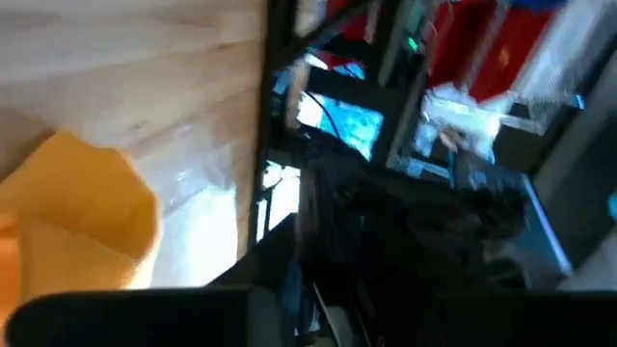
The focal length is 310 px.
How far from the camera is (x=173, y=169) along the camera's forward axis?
336mm

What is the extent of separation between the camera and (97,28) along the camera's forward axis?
0.697ft

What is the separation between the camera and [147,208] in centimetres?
22.8

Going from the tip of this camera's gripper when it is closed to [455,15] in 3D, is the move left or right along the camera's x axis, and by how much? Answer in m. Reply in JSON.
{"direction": "right", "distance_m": 0.958}

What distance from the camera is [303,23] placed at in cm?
46.7

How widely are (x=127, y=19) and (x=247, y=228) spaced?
0.425 m

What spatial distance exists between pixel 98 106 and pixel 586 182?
11.976 ft

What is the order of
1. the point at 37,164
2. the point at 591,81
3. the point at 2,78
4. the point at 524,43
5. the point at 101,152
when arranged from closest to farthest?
the point at 2,78
the point at 37,164
the point at 101,152
the point at 524,43
the point at 591,81

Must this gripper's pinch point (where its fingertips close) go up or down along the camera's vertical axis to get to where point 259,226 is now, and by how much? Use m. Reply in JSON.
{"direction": "down", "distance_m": 0.085}

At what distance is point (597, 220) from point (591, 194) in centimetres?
23.1

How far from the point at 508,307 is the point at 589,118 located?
11.786ft

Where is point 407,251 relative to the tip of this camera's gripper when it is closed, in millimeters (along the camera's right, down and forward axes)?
(13, 0, -33)

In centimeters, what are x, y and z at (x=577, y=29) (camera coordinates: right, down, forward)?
(198.7, -107.4, 229.5)

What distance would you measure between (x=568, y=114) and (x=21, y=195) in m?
3.560

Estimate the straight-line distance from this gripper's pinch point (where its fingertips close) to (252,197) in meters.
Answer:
0.468

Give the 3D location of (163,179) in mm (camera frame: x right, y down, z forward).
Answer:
(-154, 6, 327)

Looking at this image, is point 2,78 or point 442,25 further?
point 442,25

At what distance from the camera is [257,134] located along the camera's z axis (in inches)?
19.91

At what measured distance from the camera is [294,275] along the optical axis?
7.6 centimetres

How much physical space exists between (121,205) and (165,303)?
8.80 inches

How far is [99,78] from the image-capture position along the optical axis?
8.88 inches

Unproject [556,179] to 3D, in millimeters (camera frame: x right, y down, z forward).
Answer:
(2311, 52, 2895)

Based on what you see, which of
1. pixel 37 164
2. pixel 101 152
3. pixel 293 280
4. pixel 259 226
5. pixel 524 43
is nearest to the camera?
pixel 293 280

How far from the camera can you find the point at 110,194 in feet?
0.729

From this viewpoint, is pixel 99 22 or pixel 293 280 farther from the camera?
pixel 99 22

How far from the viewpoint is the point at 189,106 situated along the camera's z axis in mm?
329

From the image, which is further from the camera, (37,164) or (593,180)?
(593,180)
